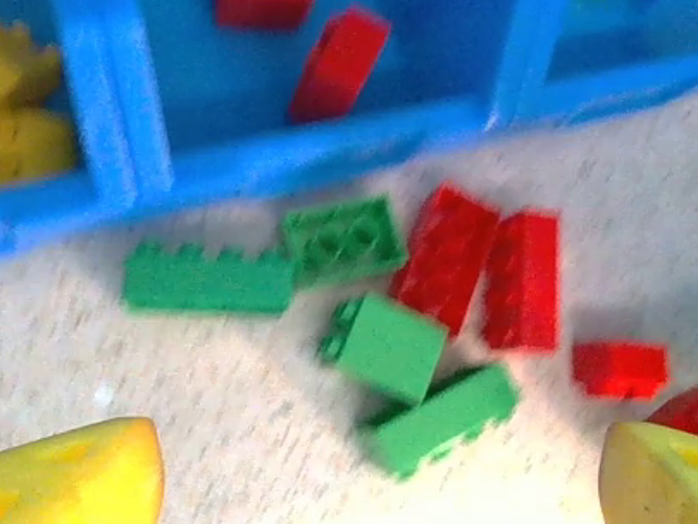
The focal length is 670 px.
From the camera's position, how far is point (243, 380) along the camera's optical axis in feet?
0.941

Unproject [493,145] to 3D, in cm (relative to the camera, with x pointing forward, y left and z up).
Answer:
(33.7, -7.4, 5.9)

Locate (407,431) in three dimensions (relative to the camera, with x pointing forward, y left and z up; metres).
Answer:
(0.268, -0.023, -0.066)

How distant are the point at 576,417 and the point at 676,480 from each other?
0.264 m

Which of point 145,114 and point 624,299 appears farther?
point 624,299

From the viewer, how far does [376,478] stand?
0.293 meters

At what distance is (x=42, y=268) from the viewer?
0.275 metres

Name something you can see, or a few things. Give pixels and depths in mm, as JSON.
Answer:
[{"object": "tray", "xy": [114, 93], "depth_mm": 201}]

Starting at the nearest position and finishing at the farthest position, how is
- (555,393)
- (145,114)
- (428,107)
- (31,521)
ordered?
(31,521) → (145,114) → (428,107) → (555,393)

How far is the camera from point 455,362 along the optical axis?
12.23 inches

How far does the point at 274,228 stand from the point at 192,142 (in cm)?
5.3

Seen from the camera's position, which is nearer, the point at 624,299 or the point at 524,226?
the point at 524,226

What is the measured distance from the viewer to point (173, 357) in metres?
0.281

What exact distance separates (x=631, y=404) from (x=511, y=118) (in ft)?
0.516

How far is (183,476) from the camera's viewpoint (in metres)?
0.274

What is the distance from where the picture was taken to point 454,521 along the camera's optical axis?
0.298m

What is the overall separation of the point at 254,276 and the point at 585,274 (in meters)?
0.172

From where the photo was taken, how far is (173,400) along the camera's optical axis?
27.8 centimetres
